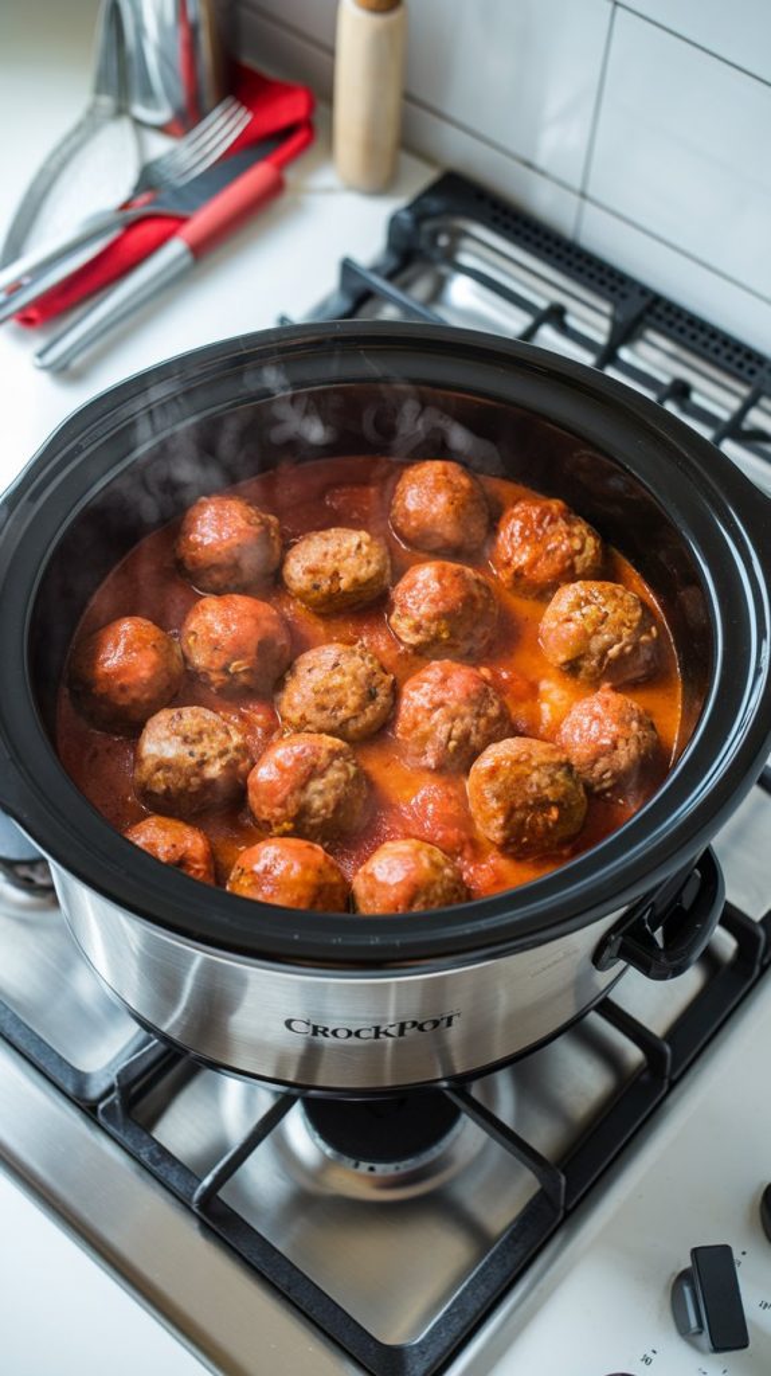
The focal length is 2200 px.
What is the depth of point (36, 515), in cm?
90.8
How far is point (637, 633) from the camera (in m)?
0.958
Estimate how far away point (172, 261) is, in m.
1.206
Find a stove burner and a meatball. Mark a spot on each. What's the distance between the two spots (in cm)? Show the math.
Stove burner: at (383, 1130), depth ≈ 97.2 cm
Meatball: at (290, 875), depth ≈ 86.6 cm
Gap in the image plane ≈ 12.7 cm
Depth gap = 97.2 - 86.6 = 10.6 cm
Total distance = √(gap in the image plane² + depth gap²) = √(12.7² + 10.6²) = 16.5 cm
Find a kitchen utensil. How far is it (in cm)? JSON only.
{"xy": [167, 262], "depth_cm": 120.5}
